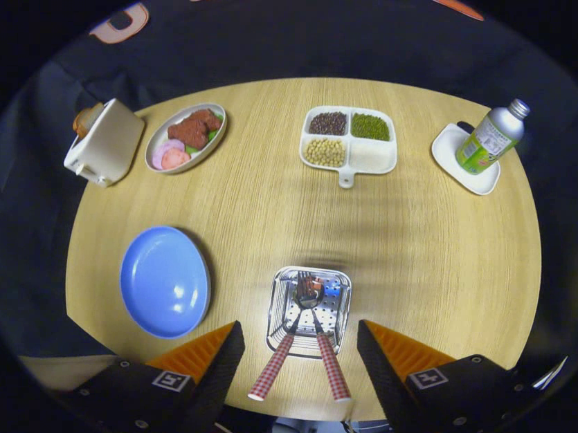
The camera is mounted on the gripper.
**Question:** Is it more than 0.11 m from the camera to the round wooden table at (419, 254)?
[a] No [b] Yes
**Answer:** [b] Yes

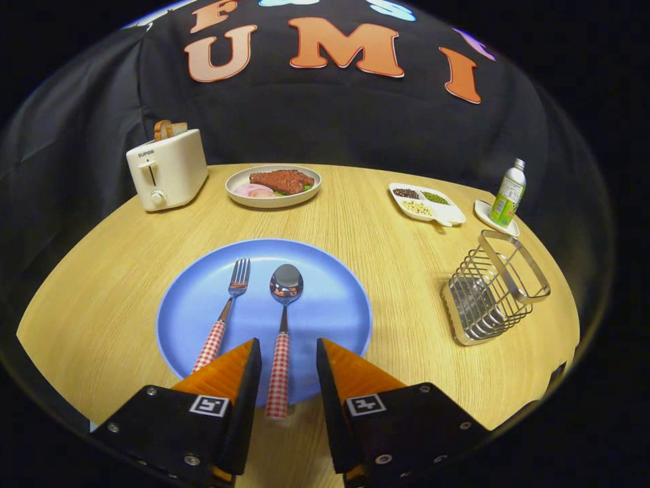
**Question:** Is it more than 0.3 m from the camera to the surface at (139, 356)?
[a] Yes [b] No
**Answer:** [b] No

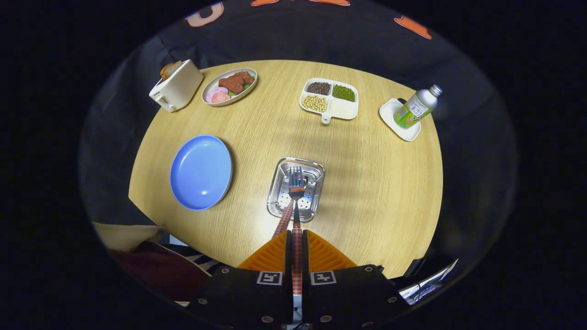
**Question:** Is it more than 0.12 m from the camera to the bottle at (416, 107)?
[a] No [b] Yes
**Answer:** [b] Yes

